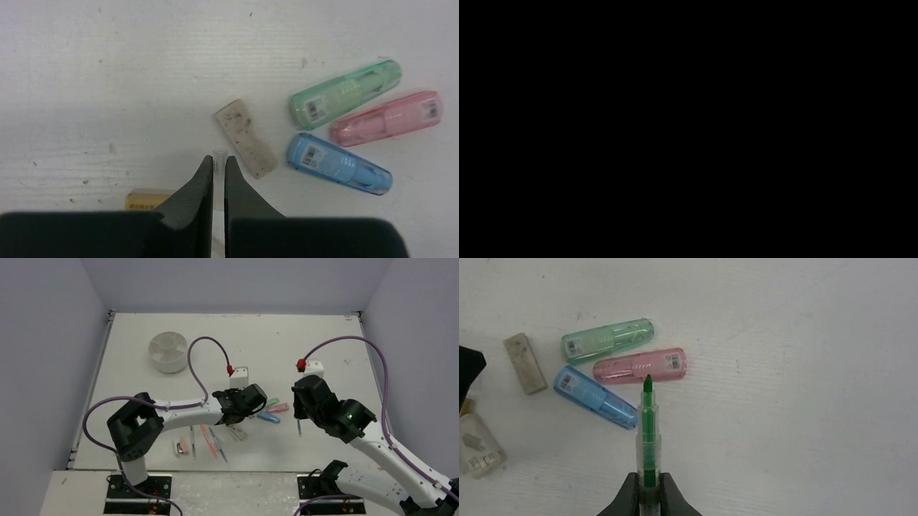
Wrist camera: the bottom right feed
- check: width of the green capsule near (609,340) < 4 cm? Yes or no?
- yes
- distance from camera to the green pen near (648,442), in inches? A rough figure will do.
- 5 in
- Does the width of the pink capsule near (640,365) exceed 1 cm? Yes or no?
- yes
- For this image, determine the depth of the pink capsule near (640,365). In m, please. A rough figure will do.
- 0.32 m
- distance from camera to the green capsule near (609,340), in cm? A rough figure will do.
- 32 cm
